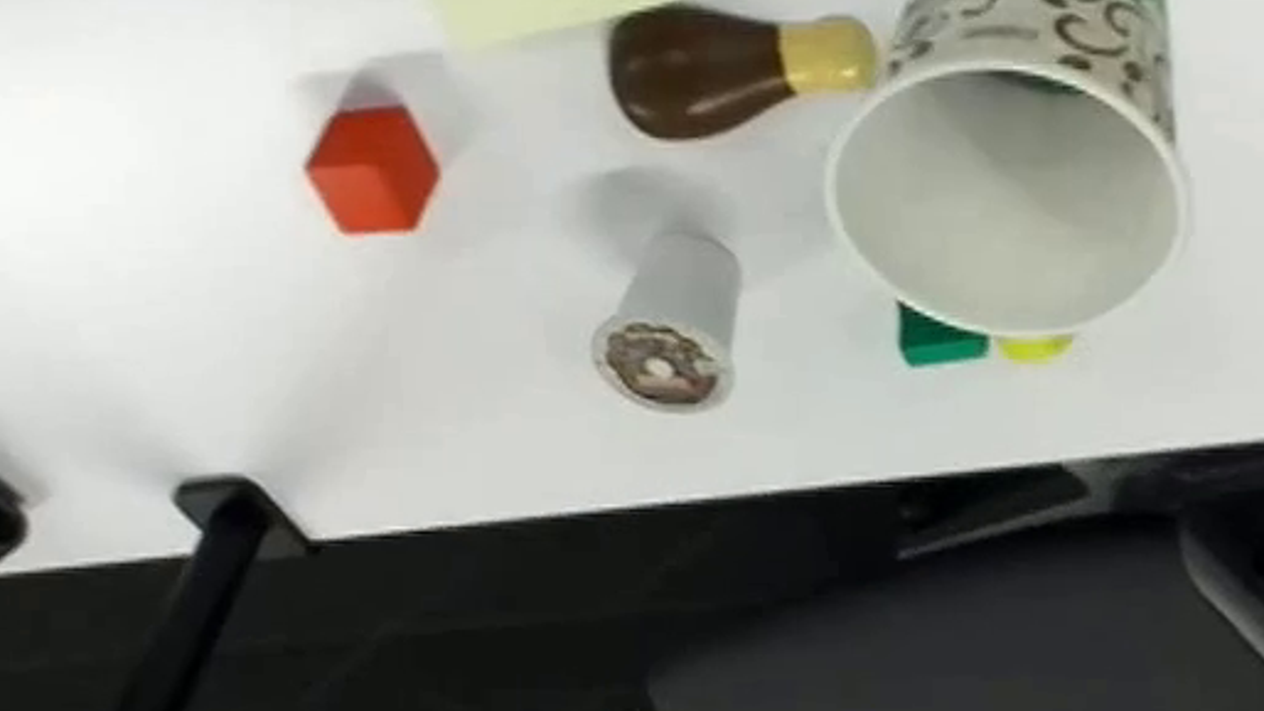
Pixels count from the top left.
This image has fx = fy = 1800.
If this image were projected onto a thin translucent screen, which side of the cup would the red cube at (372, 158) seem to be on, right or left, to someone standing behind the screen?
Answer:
right
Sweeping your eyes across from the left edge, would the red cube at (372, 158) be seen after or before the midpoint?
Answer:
before
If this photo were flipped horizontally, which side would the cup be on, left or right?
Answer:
left
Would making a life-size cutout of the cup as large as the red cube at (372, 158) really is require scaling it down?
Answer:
yes
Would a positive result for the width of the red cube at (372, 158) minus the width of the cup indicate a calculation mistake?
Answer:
yes
